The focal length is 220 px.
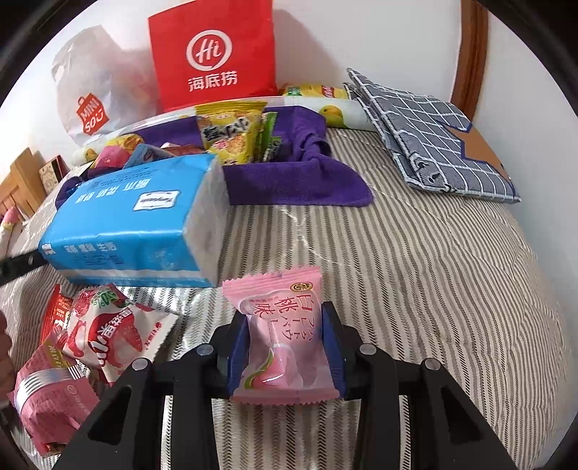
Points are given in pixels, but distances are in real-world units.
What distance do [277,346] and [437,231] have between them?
17.6 centimetres

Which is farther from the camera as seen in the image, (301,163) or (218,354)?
(301,163)

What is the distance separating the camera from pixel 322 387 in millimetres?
92

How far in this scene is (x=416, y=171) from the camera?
20.0cm

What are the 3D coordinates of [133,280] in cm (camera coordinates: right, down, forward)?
(-10.7, 2.0, 12.8)

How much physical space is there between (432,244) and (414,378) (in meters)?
0.14

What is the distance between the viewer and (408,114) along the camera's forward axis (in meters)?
0.29

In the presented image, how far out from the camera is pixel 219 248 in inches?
5.96

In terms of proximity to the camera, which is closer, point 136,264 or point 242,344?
point 242,344

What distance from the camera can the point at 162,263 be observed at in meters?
0.11

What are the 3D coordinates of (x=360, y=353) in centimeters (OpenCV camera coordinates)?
(2.9, 3.9, 7.6)

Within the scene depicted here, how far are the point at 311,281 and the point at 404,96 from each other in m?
0.45

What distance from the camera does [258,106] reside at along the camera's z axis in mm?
177

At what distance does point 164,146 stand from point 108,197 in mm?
141

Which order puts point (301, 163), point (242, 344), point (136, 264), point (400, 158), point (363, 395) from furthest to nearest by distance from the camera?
point (400, 158) > point (301, 163) > point (136, 264) > point (242, 344) > point (363, 395)

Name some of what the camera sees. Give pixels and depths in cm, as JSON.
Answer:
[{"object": "pink snack packet", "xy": [279, 336], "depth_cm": 9.7}]

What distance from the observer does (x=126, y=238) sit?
9.5 centimetres

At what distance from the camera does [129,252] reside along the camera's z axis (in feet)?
0.34
